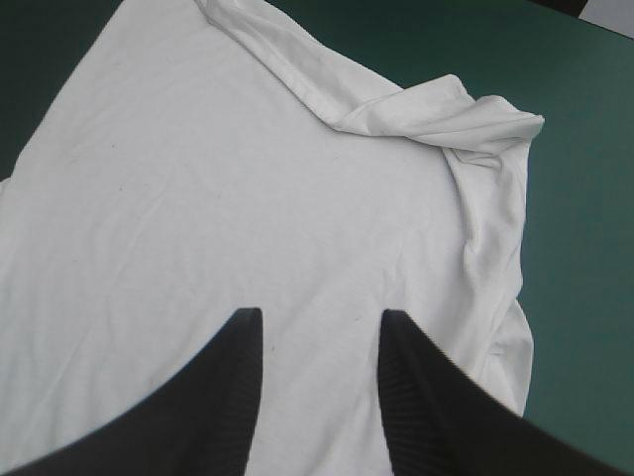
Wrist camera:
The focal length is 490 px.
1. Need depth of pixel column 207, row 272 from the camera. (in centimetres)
44.9 centimetres
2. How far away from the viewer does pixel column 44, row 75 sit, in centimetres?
55.0 centimetres
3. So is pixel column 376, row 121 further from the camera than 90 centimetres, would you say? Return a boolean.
false
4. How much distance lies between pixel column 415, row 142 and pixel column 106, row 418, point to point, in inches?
14.8 inches
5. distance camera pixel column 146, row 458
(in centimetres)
6.1 centimetres
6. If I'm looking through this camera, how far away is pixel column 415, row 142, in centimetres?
50.2 centimetres
